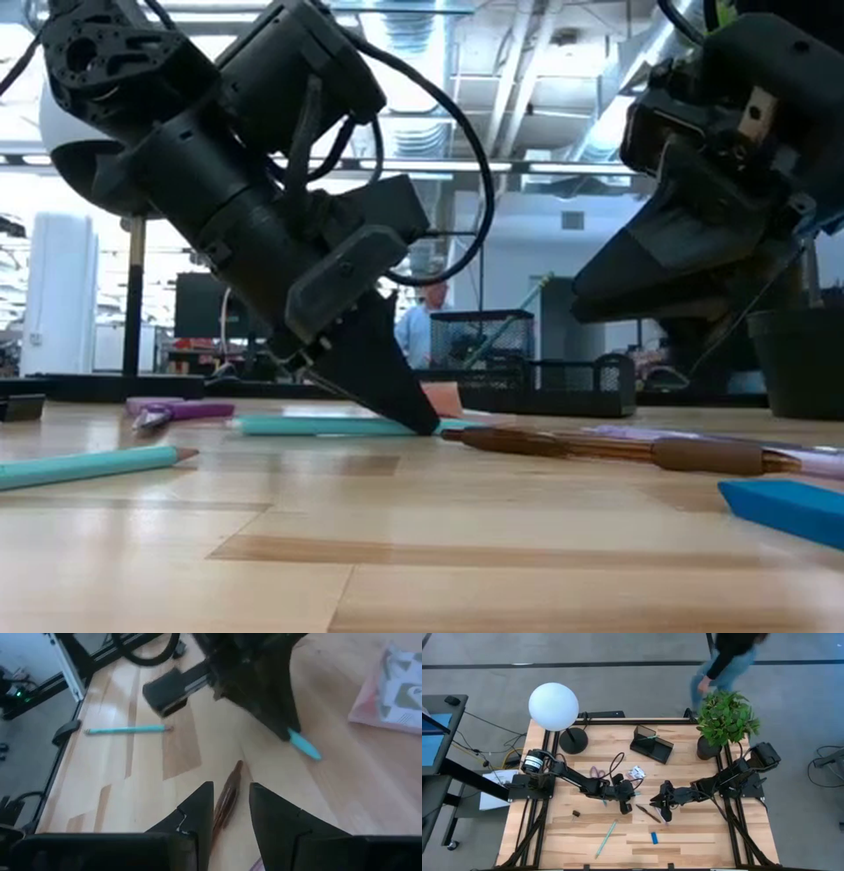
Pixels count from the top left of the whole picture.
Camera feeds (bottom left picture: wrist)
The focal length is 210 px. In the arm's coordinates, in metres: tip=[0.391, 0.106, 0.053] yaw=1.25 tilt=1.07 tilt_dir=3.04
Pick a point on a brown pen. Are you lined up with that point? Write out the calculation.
Brown pen: at (226, 801)
Spot straight below the gripper: (261, 832)
Error right in the image ≈ -0.025 m
Error up in the image ≈ 0.027 m
Image right, in the arm's axes = (cos(yaw), sin(yaw)) = (cos(1.25), sin(1.25)) = (0.315, 0.949)
Image up, in the arm's axes = (-sin(yaw), cos(yaw)) = (-0.949, 0.315)
Move = error right × image right + error up × image up = -0.025 × (0.315, 0.949) + 0.027 × (-0.949, 0.315) = (-0.033, -0.015) m
New position = tip + move = (0.391, 0.106) + (-0.033, -0.015) = (0.358, 0.091) m
Distance to move = √((-0.033)² + (-0.015)²) = 0.036 m
Lined up (within 0.02 m)? 0.036 ≥ 0.02, so no
